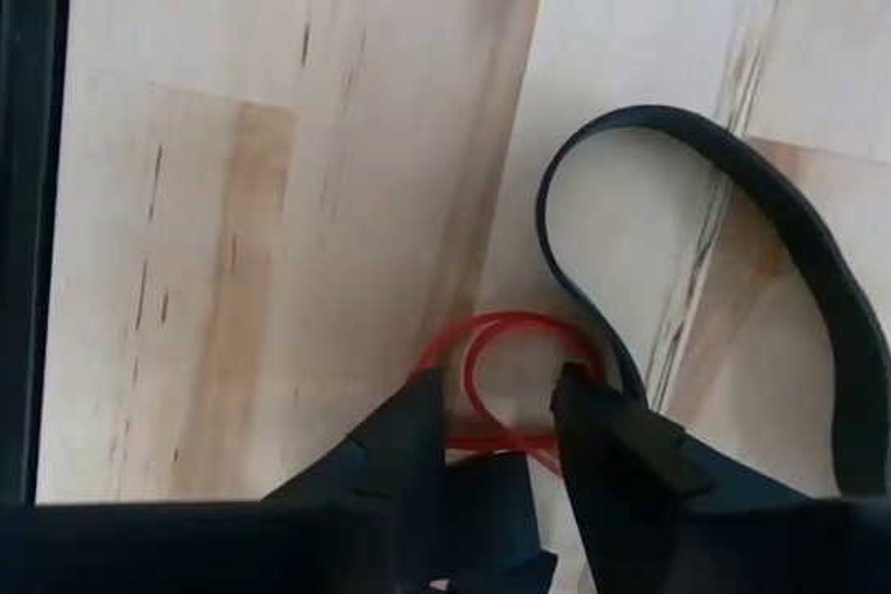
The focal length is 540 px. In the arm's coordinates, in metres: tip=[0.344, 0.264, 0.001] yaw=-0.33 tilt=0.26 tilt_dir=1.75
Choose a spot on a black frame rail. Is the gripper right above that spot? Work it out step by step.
Black frame rail: pixel (9, 248)
Going straight down, the gripper lands at: (507, 381)
Gap right in the picture ≈ -0.110 m
Gap up in the picture ≈ 0.028 m
Picture right, in the arm's axes = (cos(yaw), sin(yaw)) = (cos(-0.33), sin(-0.33)) = (0.946, -0.324)
Picture up, in the arm's axes = (-sin(yaw), cos(yaw)) = (0.324, 0.946)
Move = gap right · picture right + gap up · picture up = -0.110 · (0.946, -0.324) + 0.028 · (0.324, 0.946) = (-0.095, 0.062) m
Goal = tip + move = (0.344, 0.264) + (-0.095, 0.062) = (0.249, 0.326) m
Distance to move = √((-0.095)² + 0.062²) = 0.113 m
Lined up (within 0.02 m)? 0.113 ≥ 0.02, so no
